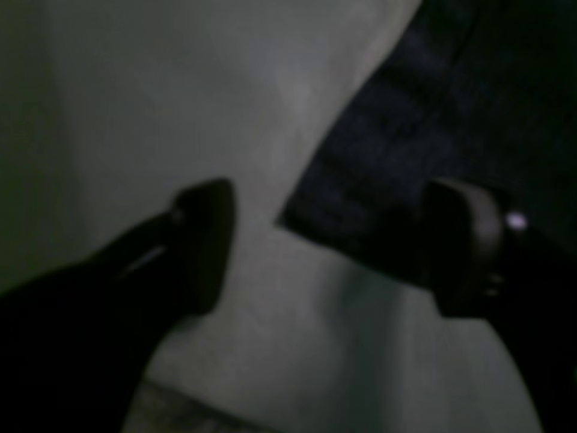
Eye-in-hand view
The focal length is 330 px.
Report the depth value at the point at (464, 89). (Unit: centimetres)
I'd say 12.6 centimetres.
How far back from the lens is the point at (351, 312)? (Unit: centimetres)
I'd estimate 12.7 centimetres.
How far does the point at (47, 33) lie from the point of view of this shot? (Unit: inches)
Roughly 5.0 inches.
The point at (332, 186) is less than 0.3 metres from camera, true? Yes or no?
yes
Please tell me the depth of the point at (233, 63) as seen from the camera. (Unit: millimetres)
It's roughly 127 millimetres from the lens.
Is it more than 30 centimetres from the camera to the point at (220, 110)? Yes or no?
no
